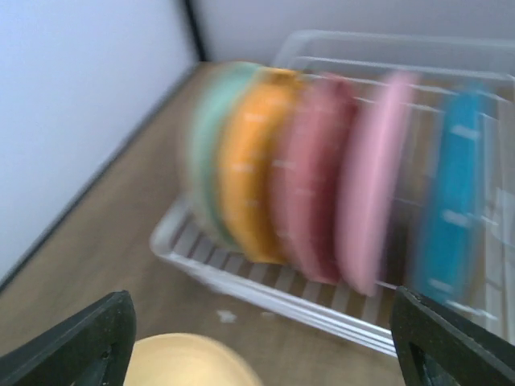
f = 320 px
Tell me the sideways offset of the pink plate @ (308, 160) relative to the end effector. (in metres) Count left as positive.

-0.034

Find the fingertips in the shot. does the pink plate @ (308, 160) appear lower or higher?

higher

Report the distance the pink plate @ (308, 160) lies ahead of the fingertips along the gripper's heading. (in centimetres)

14.8

